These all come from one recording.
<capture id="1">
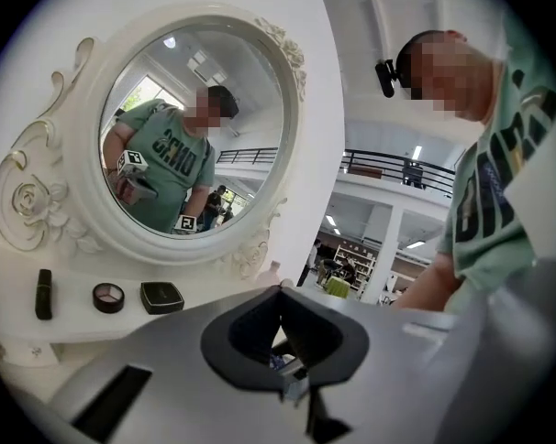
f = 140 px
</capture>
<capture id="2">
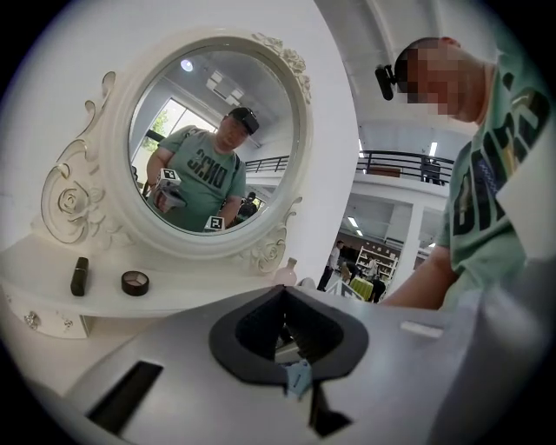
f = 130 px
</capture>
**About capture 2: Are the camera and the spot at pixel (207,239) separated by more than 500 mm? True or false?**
false

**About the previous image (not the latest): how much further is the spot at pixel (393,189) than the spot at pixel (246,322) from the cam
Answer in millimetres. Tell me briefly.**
That's about 2312 mm.

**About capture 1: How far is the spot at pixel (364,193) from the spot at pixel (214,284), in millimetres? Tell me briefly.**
It's about 3265 mm.

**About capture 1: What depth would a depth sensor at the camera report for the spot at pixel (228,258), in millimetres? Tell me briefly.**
369 mm from the camera.

